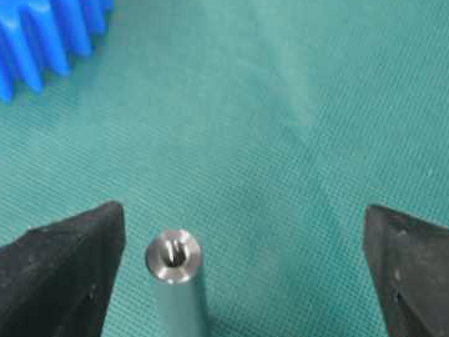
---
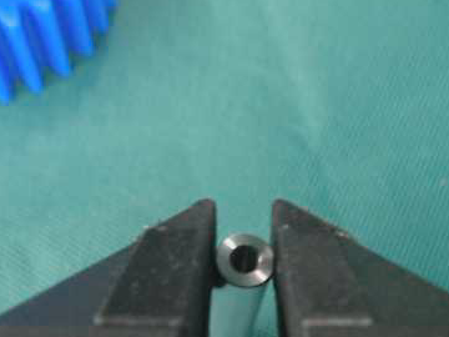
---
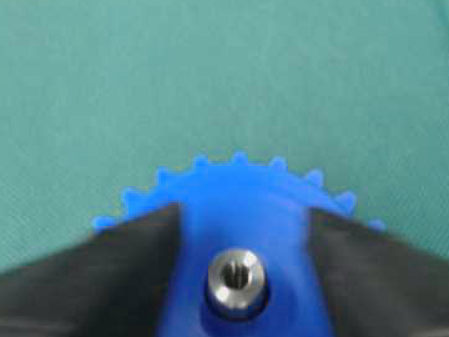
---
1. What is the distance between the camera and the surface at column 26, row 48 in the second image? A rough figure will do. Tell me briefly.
It's roughly 223 millimetres from the lens.
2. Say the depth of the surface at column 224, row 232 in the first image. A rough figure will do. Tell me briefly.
It's 222 millimetres away.
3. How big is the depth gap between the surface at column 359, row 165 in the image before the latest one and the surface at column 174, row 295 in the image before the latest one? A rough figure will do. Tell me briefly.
119 millimetres farther.
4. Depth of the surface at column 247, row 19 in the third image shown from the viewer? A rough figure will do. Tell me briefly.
Its depth is about 258 millimetres.
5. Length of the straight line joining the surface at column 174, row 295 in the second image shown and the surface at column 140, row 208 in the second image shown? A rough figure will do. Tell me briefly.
Somewhere around 114 millimetres.
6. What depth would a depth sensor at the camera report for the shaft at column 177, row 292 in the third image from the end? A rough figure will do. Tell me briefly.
Depth: 168 millimetres.
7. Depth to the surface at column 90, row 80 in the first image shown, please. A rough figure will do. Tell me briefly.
Roughly 249 millimetres from the viewpoint.
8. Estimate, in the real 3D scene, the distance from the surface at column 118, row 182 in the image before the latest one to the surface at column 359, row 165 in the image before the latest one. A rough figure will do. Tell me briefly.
Somewhere around 67 millimetres.
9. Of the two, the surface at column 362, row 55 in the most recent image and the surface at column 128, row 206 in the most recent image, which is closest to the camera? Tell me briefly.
The surface at column 128, row 206 in the most recent image is closest.
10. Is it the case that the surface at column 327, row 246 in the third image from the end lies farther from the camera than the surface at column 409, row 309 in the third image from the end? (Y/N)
Y
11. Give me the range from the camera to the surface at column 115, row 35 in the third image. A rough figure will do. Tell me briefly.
Around 255 millimetres.
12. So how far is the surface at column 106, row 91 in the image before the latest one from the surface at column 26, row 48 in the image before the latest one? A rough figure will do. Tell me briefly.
27 millimetres or so.
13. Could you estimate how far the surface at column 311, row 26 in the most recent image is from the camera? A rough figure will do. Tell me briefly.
Roughly 256 millimetres.
